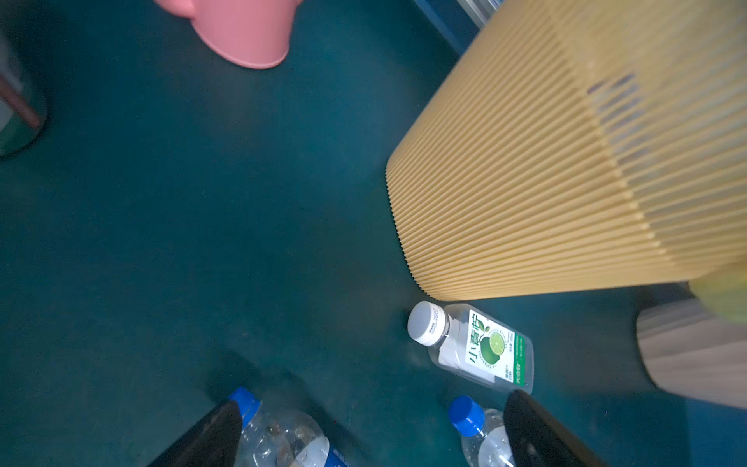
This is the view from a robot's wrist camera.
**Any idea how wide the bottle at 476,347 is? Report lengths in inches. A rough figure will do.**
3

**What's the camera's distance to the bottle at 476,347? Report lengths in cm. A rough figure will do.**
26

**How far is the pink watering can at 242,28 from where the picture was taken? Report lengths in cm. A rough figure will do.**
23

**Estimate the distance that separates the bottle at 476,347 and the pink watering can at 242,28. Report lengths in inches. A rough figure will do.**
14

